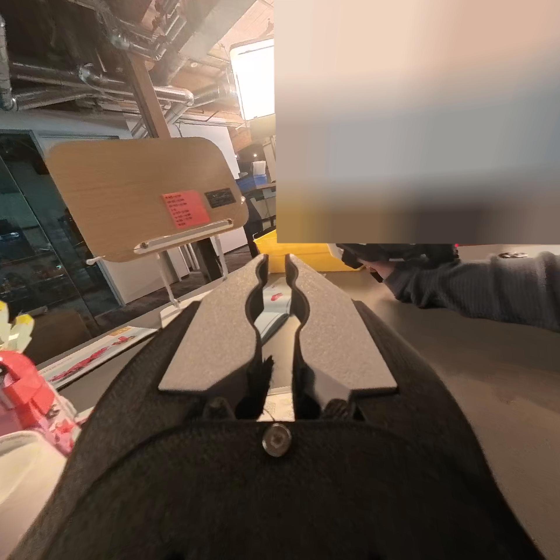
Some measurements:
what is distance of the point at (277, 370) to the camera
1) 0.17 m 2) 0.27 m
2
What's the camera depth reading for the grey sleeve located at (484, 291)?
1) 0.26 m 2) 0.17 m
1
What's the length of the vector from the dark table located at (454, 379) to the book stand located at (145, 194)?
1) 0.13 m 2) 0.06 m 3) 0.27 m 4) 0.57 m
4
Please tell me the depth of the dark table located at (454, 379) as seen from the camera.
1) 0.20 m 2) 0.34 m 3) 0.58 m
1
Between the point at (495, 299) and the book stand located at (145, 194), which is further from where the shot was taken?
1) the point at (495, 299) 2) the book stand located at (145, 194)
2
how far away is the point at (64, 322) from the camera in this shot
1) 2.20 m 2) 1.03 m
1
How far away does the open pale-blue booklet located at (274, 300) sit from the point where this was shot?
1) 0.86 m 2) 0.61 m 3) 0.43 m 4) 0.30 m
3
